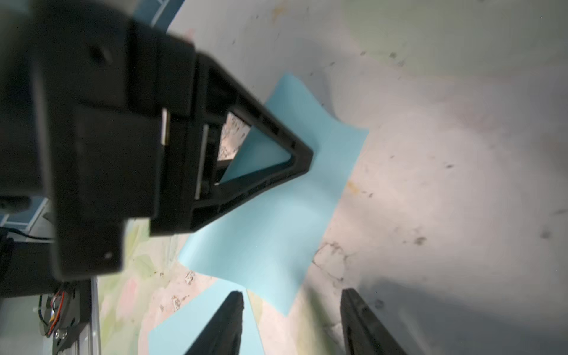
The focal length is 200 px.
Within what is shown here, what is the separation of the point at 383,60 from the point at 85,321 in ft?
1.284

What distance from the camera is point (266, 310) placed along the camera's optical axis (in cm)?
12.6

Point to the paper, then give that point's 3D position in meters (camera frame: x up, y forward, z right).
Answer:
[276, 227], at (-0.025, 0.125, -0.006)

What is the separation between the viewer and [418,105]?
0.371 feet

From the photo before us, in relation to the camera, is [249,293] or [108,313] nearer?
[249,293]

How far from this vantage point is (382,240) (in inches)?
4.11

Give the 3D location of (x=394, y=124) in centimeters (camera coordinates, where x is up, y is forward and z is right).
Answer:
(3.2, 11.7, 6.3)

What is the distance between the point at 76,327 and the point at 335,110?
14.09 inches

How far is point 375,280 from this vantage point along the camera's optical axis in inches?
3.99

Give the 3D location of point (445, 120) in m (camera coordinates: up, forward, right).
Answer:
(0.031, 0.104, 0.083)

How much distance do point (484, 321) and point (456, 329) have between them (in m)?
0.010

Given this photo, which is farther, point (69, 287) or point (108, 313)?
point (69, 287)

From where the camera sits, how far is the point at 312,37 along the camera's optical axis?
170mm

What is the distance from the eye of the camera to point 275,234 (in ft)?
0.408

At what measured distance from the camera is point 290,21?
0.191 meters

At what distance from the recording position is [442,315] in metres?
0.086

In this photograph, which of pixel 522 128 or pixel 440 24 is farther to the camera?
pixel 440 24

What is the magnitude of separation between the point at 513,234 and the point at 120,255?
0.480 ft
